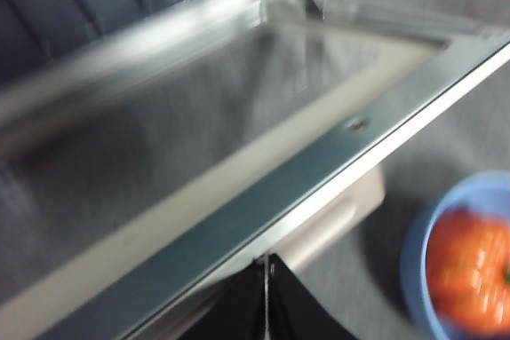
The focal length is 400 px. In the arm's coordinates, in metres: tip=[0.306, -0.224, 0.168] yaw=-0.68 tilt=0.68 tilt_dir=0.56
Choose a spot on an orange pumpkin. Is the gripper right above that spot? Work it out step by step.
Orange pumpkin: pixel (485, 276)
Going straight down, the gripper lands at: (211, 277)
Error right in the image: about 0.173 m
Error up in the image: about 0.000 m
Image right, in the arm's axes = (cos(yaw), sin(yaw)) = (cos(-0.68), sin(-0.68)) = (0.778, -0.629)
Image up, in the arm's axes = (-sin(yaw), cos(yaw)) = (0.629, 0.778)
Move = error right * image right + error up * image up = 0.173 * (0.778, -0.629) + 0.000 * (0.629, 0.778) = (0.135, -0.109) m
Target = tip + move = (0.306, -0.224) + (0.135, -0.109) = (0.441, -0.333) m
Length of the move = sqrt(0.135^2 + (-0.109)^2) = 0.174 m
Lined up (within 0.02 m)? 0.174 >= 0.02, so no
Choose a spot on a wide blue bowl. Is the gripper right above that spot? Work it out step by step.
Wide blue bowl: pixel (505, 195)
Going straight down, the gripper lands at: (211, 277)
Error right in the image: about 0.206 m
Error up in the image: about 0.056 m
Image right, in the arm's axes = (cos(yaw), sin(yaw)) = (cos(-0.68), sin(-0.68)) = (0.778, -0.629)
Image up, in the arm's axes = (-sin(yaw), cos(yaw)) = (0.629, 0.778)
Move = error right * image right + error up * image up = 0.206 * (0.778, -0.629) + 0.056 * (0.629, 0.778) = (0.195, -0.086) m
Target = tip + move = (0.306, -0.224) + (0.195, -0.086) = (0.501, -0.310) m
Length of the move = sqrt(0.195^2 + (-0.086)^2) = 0.213 m
Lined up (within 0.02 m)? 0.213 >= 0.02, so no
